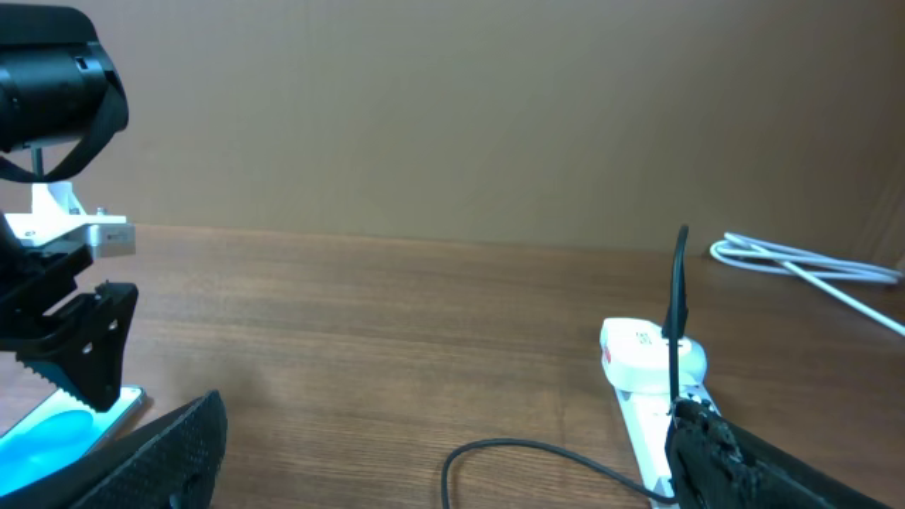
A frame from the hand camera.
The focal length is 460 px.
In this image, the depth of the phone at (x=64, y=430) is roughly 312 millimeters.
The in-plane displacement between the gripper axis and the phone at (x=64, y=430) amounts to 264 millimeters to the left and 169 millimeters down.
